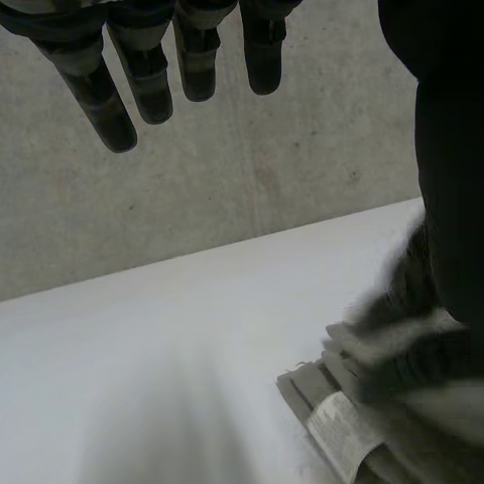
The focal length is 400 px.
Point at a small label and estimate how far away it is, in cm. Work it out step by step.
Location: (345, 436)
Endpoints: (317, 407), (362, 459)
Span in pixels = sqrt((362 - 317)^2 + (459 - 407)^2) = 69 px
True span ≈ 4.1 cm
Distance from the camera = focal length * true span / span in pixels = 400 * 4.1 / 69 = 23.8 cm
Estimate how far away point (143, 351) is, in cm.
42.4
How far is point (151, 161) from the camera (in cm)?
64.6
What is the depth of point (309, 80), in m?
0.709
